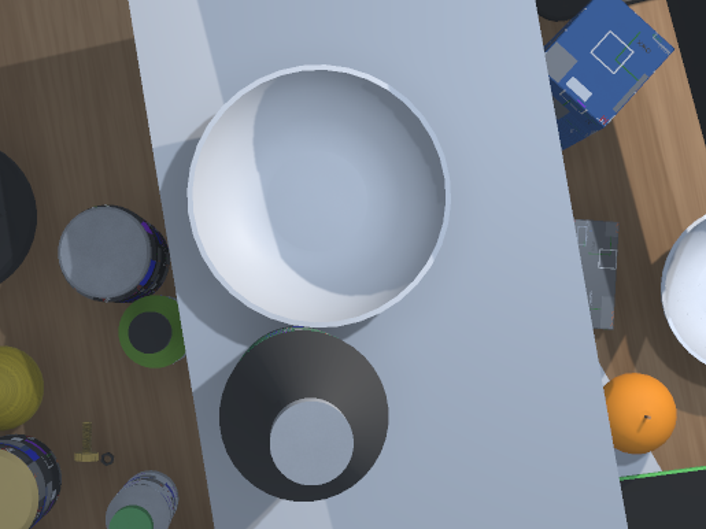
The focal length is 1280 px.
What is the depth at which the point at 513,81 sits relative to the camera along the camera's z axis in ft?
2.530

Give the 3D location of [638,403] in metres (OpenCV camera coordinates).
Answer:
(0.223, 0.109, 1.004)

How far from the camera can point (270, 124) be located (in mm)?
748

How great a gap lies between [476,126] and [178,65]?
0.597 ft

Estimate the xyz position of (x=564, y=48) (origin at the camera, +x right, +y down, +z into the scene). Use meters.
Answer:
(0.141, -0.144, 0.855)

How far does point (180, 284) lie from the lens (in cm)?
75.5

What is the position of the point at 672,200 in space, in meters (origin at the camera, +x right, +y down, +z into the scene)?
(0.267, -0.053, 1.072)

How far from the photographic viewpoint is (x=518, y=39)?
772 mm

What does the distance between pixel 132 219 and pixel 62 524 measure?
28.7 cm

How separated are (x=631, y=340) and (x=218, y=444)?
0.442 m

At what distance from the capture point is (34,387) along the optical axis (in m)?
0.986

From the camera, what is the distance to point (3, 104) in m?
1.040

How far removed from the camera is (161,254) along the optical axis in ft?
3.137

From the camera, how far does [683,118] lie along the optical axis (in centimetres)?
107.5

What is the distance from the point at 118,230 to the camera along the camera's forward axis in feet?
2.942
